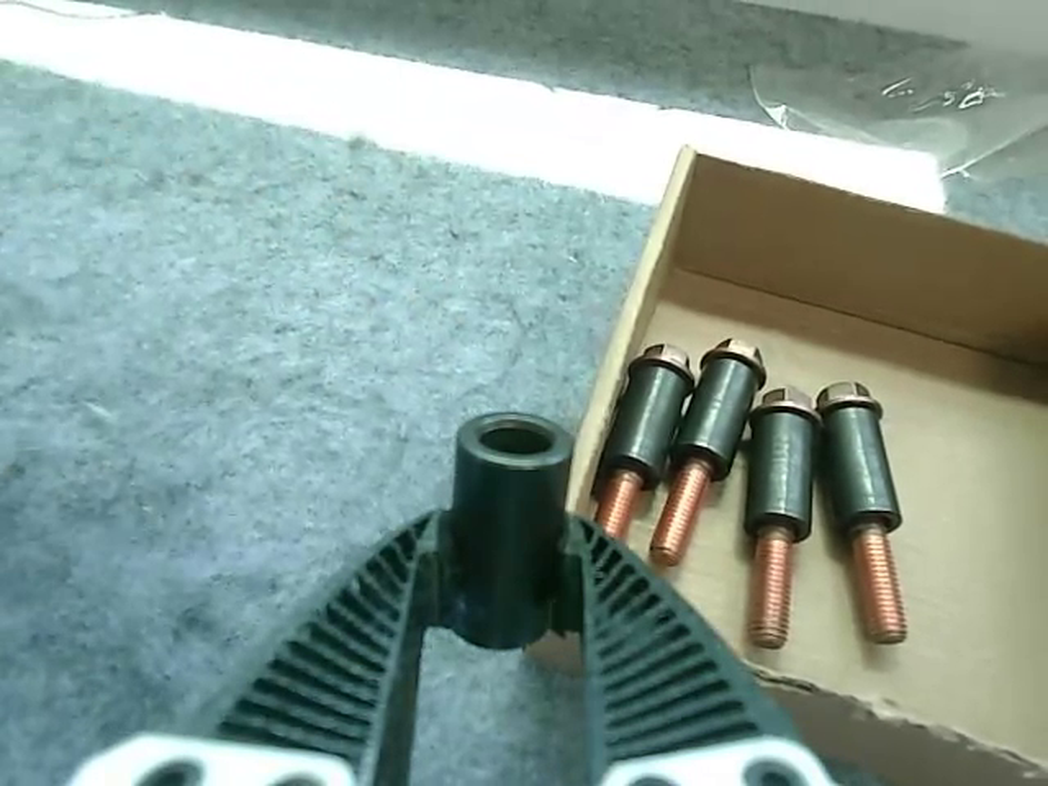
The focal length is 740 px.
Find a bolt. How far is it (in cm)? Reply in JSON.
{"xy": [868, 514], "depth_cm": 20.1}
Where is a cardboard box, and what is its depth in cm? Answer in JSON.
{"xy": [922, 307], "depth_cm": 25.2}
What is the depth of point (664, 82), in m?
0.344
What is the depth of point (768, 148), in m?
0.321
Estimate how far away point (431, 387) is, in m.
0.233
